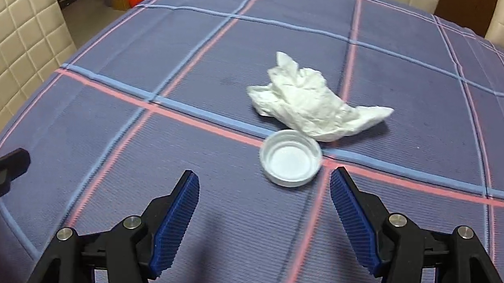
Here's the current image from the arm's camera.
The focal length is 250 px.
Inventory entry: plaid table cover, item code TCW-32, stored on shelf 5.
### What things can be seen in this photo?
A round white cap-like object, a crumpled white tissue, a plaid cloth and a gripper's black and blue fingers are in view.

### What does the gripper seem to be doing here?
Reaching for a small item

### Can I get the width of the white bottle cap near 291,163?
approx. 4.0 centimeters

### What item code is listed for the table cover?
The item code listed for the table cover is TCW-32.

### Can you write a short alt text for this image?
A gripper with its jaws open over a plaid-covered table holding a small round white object and a crumpled tissue.

